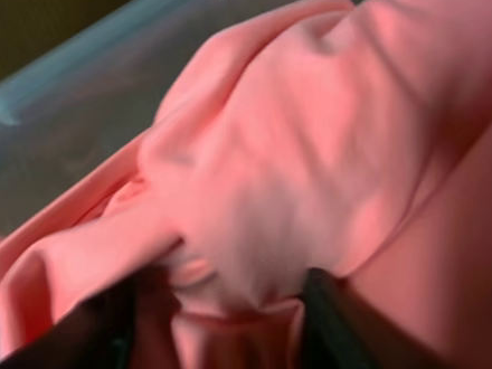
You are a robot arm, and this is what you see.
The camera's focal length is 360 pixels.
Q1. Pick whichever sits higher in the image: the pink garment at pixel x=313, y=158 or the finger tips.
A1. the pink garment at pixel x=313, y=158

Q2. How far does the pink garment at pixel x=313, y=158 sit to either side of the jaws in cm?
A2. right: 2 cm

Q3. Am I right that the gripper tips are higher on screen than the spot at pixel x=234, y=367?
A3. yes

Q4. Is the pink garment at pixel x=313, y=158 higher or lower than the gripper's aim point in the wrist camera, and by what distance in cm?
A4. up: 4 cm

